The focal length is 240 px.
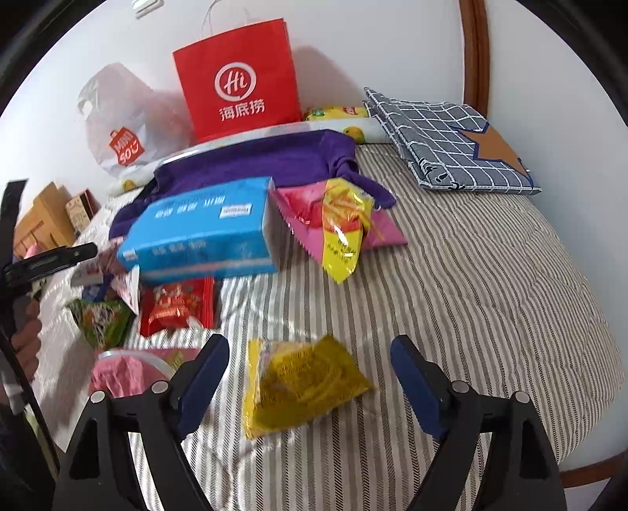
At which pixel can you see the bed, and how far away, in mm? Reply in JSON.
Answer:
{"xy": [471, 295], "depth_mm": 170}

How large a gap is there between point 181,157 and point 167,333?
0.365 meters

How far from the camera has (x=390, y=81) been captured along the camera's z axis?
42.6 centimetres

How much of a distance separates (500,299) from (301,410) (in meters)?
0.184

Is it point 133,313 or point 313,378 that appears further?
point 133,313

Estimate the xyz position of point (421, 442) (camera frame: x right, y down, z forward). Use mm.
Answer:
(68, 103, 109)

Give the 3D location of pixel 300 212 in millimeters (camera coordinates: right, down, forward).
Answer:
(-7, -48, 186)

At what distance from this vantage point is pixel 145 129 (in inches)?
13.69

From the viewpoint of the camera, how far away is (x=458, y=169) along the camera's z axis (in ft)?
0.856

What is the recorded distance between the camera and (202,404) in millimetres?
73

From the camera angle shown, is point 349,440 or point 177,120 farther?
point 177,120

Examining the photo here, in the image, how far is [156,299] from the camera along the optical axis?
0.178 meters

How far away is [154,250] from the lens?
177 millimetres

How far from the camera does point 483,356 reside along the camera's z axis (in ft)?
0.443

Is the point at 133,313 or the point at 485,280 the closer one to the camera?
the point at 485,280

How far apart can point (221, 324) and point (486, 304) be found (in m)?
0.220

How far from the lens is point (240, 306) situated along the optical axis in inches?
7.47

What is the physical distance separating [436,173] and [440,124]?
0.212 meters
